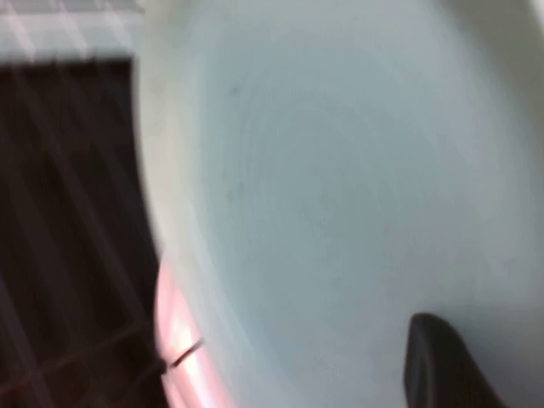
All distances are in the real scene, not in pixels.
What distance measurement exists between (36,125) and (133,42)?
140mm

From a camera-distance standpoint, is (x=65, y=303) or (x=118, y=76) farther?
(x=118, y=76)

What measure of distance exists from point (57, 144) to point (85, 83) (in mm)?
71

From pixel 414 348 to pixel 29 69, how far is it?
1.299ft

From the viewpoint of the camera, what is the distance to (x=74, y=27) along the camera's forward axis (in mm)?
454

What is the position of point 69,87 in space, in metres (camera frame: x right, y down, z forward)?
(-0.157, -0.098, 0.416)

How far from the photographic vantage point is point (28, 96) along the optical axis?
0.394 metres

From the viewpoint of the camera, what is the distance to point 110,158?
1.302 ft

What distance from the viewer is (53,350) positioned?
303mm

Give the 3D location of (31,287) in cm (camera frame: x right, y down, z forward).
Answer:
(-14.3, 4.8, 31.8)

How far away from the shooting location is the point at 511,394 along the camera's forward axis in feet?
0.349

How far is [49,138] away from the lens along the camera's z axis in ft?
1.253

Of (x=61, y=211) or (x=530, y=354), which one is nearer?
(x=530, y=354)

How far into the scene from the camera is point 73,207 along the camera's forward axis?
1.181ft

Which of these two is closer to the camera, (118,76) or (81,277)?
(81,277)

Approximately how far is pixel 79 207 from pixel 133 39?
0.197m

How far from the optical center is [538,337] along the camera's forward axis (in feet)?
0.329
